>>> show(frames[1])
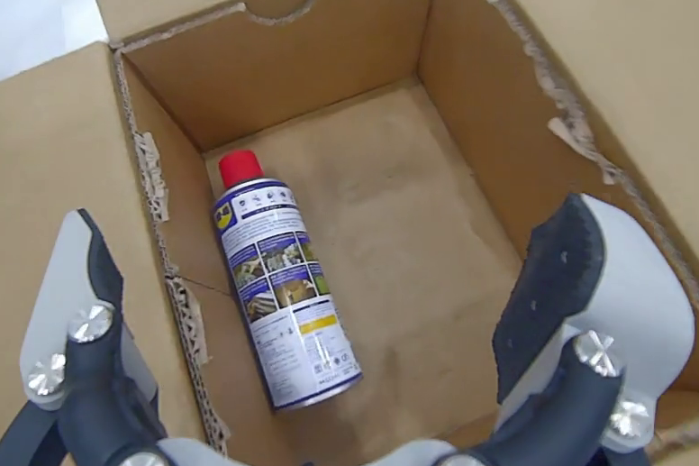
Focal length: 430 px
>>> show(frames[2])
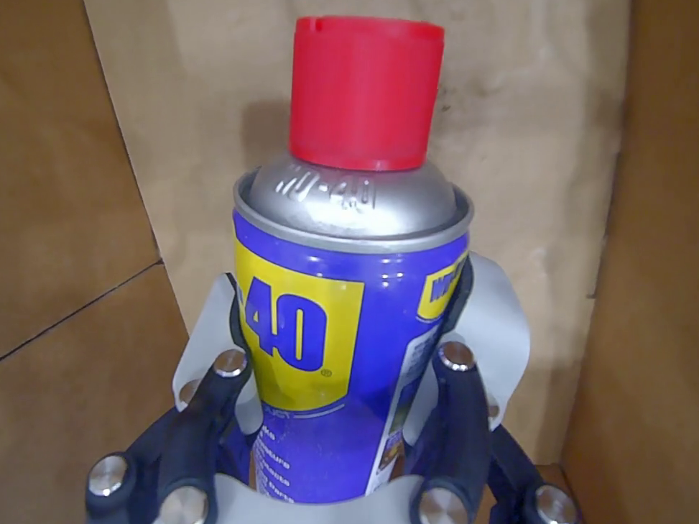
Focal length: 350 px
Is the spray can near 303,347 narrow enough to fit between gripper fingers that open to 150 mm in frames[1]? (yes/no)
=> Yes.
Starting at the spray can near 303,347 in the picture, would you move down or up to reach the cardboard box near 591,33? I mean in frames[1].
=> Up.
